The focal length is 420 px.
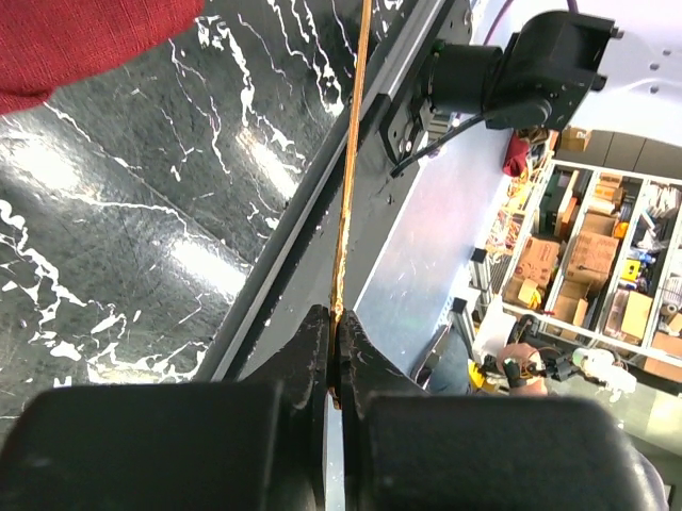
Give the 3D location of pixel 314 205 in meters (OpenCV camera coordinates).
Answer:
(-0.022, -0.043, 0.337)

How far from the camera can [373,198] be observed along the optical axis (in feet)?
1.298

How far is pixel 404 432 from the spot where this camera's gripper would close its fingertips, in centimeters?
11.8

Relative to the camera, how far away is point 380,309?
1.618ft

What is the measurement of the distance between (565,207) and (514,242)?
31.02 inches

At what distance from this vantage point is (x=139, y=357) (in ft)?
0.747

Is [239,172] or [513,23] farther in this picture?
[513,23]

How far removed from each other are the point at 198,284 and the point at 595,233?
3979 millimetres

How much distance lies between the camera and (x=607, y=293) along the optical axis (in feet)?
10.363

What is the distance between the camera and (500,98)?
1.170ft

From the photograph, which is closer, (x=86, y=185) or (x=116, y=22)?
(x=116, y=22)

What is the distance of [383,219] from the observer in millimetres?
426

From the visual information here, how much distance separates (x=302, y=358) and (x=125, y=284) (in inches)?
5.99

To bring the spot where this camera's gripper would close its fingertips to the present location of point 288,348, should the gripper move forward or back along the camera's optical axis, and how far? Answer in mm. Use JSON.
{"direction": "back", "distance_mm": 49}

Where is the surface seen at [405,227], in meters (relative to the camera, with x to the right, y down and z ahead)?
(0.073, -0.038, 0.485)

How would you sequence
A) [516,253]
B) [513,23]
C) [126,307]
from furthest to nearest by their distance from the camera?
[516,253] > [513,23] > [126,307]

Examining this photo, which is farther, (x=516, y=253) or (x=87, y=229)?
(x=516, y=253)

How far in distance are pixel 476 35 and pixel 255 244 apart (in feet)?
1.298

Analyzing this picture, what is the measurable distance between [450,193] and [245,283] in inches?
15.49

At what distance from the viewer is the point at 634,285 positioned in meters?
3.235

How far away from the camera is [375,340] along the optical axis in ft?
1.671

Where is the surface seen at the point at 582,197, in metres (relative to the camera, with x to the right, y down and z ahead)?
(2.160, -0.559, 3.712)

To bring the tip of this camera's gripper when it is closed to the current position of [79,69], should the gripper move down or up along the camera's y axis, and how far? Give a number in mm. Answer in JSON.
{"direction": "up", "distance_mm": 86}

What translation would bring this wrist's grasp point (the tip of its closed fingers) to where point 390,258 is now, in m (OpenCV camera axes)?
(0.056, -0.021, 0.324)

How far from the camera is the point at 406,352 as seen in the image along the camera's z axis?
630mm

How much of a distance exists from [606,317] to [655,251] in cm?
75.8

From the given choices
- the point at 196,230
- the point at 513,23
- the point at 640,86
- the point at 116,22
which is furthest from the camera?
the point at 513,23
